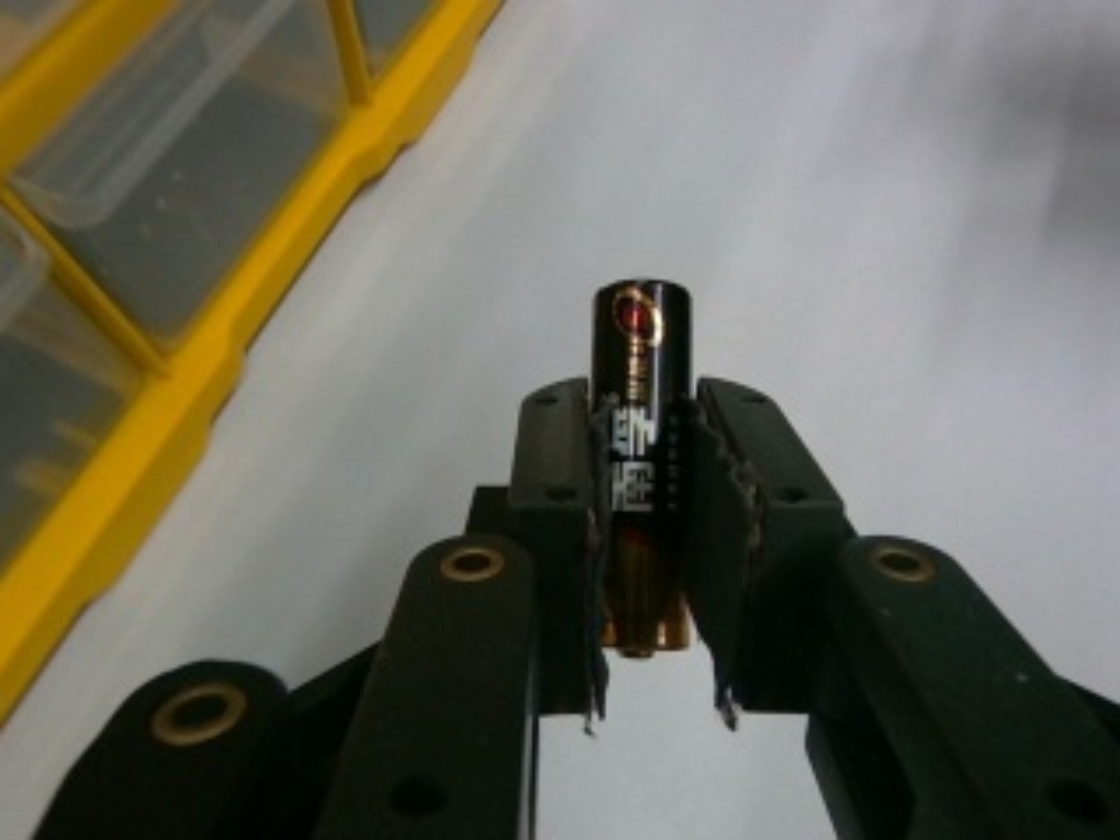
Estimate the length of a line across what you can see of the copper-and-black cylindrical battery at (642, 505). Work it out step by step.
Physical size ≈ 5.1 cm
Edges: (642, 281), (642, 656)
Size in pixels = 656 − 281 = 375 px
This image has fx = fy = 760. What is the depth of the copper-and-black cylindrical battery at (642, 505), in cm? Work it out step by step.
Distance = focal length × physical size / size in pixels = 760 × 5.1 / 375 = 10.3 cm
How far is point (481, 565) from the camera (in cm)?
7.4
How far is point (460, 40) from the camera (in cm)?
29.5
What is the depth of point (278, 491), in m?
0.235
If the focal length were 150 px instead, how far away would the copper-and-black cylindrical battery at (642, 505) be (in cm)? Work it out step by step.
Distance = focal length × physical size / size in pixels = 150 × 5.1 / 375 = 2.0 cm
